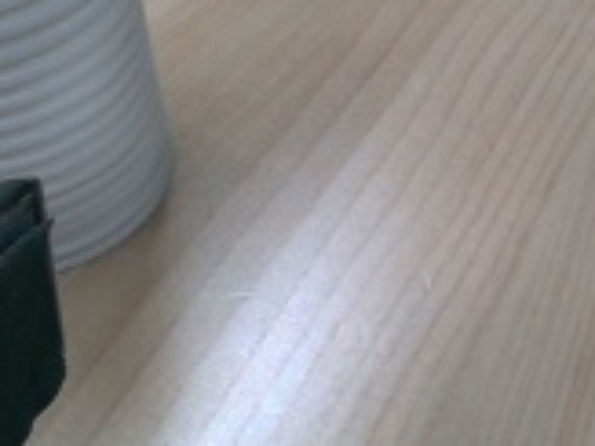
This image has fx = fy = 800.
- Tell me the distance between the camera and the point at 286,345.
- 18.7 centimetres.
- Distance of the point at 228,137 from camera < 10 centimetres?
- No.
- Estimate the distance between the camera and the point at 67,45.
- 16.0 centimetres.
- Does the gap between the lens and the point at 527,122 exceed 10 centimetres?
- Yes.
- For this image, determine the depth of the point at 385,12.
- 26.8 centimetres.
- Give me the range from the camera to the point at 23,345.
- 8.8 centimetres.
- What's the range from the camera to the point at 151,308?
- 19.4 centimetres.
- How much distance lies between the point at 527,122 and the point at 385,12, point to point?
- 6.6 centimetres.
